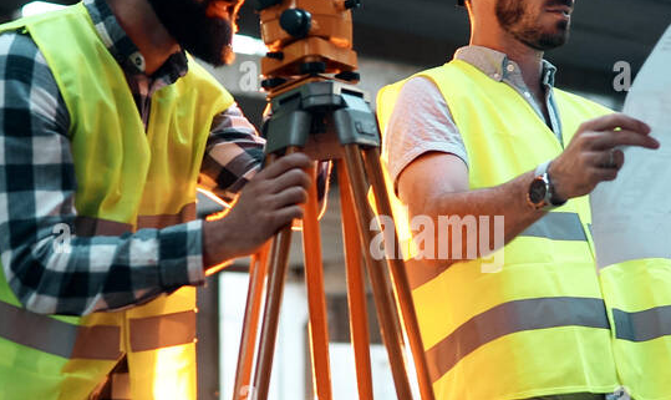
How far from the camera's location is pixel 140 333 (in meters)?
2.57

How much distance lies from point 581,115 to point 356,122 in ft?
3.62

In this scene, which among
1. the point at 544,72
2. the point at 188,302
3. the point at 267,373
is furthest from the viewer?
the point at 544,72

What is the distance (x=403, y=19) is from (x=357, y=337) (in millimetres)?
11782

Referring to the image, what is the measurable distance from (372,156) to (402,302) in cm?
24

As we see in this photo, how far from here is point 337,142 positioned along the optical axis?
94.0 inches

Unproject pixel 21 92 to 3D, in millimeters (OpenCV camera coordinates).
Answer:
(-494, -168, 2411)

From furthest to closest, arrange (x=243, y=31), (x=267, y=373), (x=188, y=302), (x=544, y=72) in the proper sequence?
(x=243, y=31) → (x=544, y=72) → (x=188, y=302) → (x=267, y=373)

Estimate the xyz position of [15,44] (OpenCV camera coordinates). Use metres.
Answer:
(-0.51, -0.25, 2.46)

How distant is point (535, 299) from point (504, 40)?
596mm

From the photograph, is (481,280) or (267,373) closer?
(267,373)

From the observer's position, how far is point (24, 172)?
238 centimetres

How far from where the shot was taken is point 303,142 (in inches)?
91.8

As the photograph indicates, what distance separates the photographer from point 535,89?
3.20 metres

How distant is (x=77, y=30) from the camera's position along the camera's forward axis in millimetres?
2559

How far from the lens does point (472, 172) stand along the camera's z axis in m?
2.96

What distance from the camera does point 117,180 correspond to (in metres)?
2.55

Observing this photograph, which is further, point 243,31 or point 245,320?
point 243,31

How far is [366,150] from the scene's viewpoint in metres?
2.40

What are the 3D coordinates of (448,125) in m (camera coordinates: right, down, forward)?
(0.22, -0.15, 2.95)

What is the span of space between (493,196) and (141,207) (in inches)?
24.8

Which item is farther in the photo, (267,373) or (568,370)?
(568,370)

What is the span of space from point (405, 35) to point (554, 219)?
38.5ft
